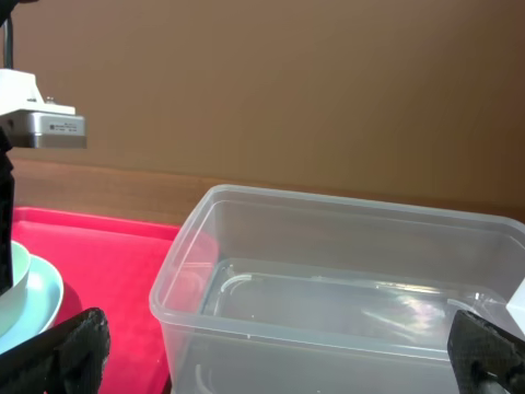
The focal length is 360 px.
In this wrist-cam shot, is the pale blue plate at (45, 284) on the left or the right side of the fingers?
left
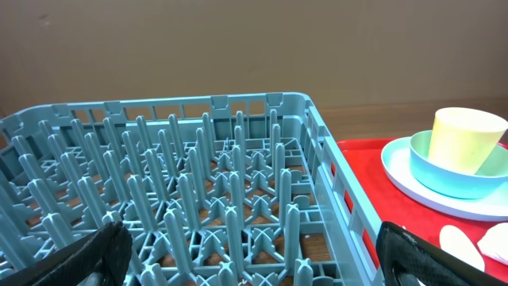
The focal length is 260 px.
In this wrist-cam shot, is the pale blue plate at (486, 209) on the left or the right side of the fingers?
right
